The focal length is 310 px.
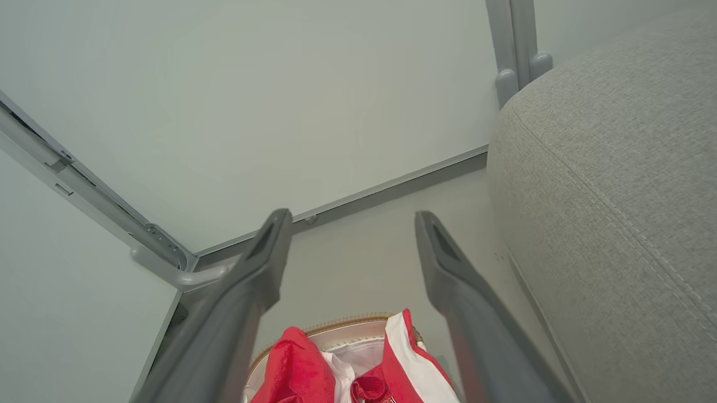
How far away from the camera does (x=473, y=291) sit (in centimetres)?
7.8

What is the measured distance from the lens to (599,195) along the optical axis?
0.814 feet

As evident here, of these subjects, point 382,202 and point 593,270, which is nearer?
point 593,270

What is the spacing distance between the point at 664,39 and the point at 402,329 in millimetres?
407

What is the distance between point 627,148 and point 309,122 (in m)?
0.540

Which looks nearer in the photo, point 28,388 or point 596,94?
point 596,94

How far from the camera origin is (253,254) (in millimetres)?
88

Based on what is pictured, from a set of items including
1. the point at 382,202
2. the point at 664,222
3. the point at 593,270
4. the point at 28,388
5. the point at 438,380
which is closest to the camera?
the point at 664,222

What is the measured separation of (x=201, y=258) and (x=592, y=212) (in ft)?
3.247

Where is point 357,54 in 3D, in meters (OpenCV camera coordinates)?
(-0.002, -0.279, 0.581)

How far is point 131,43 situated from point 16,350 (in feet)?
1.887

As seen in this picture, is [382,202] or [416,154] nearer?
[416,154]

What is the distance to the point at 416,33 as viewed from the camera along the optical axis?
56.3 cm

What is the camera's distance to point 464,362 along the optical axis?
72 millimetres

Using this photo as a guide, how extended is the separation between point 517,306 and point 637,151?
0.357 meters

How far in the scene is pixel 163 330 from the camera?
2.416 ft

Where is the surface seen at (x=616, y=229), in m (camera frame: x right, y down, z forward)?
(0.187, 0.021, 0.230)

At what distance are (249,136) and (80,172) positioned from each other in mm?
444

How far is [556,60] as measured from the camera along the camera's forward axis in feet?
1.993

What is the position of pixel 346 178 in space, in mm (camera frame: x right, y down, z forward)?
(-29, -57, 764)

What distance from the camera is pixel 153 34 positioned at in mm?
530

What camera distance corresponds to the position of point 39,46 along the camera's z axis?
52.1 cm

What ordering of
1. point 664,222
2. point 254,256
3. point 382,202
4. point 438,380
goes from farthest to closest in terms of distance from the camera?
point 382,202, point 438,380, point 664,222, point 254,256
